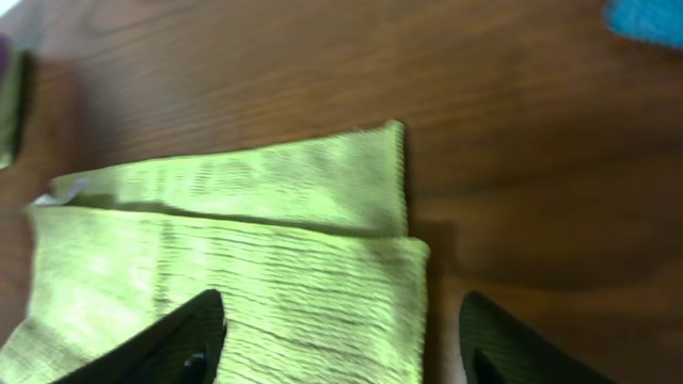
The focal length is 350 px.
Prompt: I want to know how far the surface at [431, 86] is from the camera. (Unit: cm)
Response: That's 14.5 centimeters.

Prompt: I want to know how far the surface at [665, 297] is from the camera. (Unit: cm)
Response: That's 9.8 centimeters.

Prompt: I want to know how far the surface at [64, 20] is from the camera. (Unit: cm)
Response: That's 34.9 centimeters.

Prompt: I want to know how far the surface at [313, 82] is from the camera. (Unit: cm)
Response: That's 17.6 centimeters.

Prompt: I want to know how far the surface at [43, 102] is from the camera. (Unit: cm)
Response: That's 33.7 centimeters.

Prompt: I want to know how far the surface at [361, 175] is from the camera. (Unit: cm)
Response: That's 14.4 centimeters.

